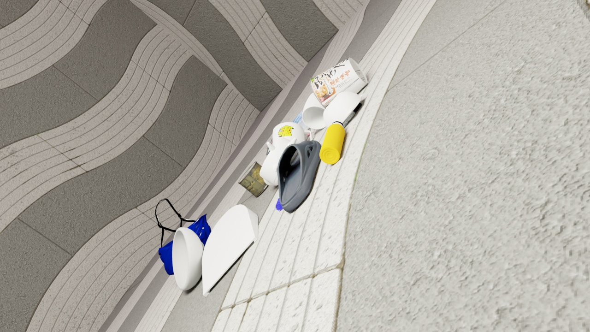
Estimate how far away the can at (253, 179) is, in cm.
133.8
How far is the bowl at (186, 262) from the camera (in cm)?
121.6
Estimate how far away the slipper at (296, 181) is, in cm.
99.5
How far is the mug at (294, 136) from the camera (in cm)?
123.7
